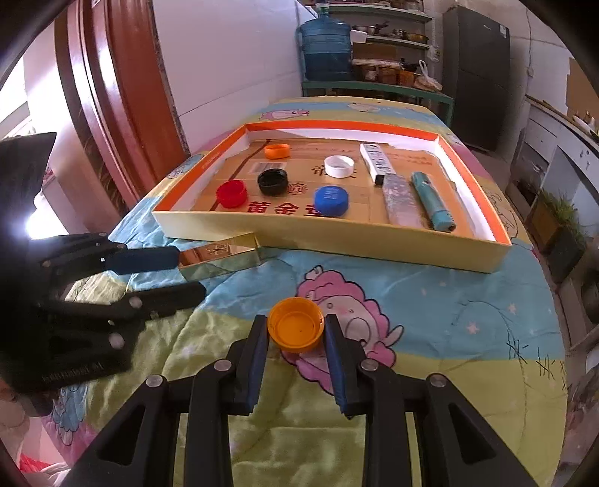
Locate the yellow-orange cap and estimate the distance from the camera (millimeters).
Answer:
[296,325], 121 millimeters

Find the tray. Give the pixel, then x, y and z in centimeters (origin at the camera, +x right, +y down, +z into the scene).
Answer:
(337,239), at (2.7, -1.5, 15.3)

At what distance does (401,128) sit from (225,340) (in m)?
0.332

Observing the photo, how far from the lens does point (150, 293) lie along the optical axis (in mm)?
105

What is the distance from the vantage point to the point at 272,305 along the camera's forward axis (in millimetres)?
145

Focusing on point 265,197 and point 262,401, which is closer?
point 262,401

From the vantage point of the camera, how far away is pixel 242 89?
457 millimetres

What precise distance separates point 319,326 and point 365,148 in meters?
0.221

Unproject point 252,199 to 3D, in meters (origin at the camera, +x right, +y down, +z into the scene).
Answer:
(-0.044, -0.061, 0.217)

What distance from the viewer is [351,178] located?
22.1 cm

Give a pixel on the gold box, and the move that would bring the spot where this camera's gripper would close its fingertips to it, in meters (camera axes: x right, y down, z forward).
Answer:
[221, 256], offset (-0.054, -0.040, 0.025)

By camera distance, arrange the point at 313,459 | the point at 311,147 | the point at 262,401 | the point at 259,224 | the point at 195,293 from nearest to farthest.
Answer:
1. the point at 313,459
2. the point at 262,401
3. the point at 195,293
4. the point at 259,224
5. the point at 311,147

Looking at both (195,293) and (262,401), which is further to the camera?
(195,293)

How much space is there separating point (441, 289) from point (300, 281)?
0.327 feet

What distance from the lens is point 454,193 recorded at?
20.2 centimetres

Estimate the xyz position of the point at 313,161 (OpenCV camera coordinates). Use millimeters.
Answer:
(19, -116, 248)

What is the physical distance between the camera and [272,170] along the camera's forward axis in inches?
8.69

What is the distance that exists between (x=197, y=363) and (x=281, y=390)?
2.13 inches

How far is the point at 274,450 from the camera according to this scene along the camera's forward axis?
87 millimetres

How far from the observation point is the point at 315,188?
21.6cm
